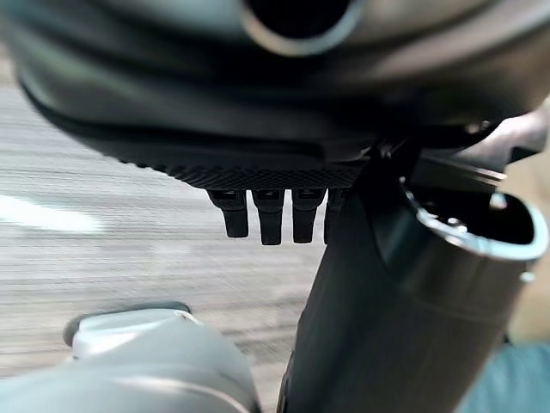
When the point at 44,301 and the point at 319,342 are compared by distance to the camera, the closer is the point at 319,342.
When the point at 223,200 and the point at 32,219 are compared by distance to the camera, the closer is the point at 223,200.
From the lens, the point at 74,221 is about 52.7 cm away.
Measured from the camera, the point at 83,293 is 50.9 cm away.
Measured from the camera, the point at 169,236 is 57.0 cm away.
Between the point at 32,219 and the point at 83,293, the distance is 17.8 cm.
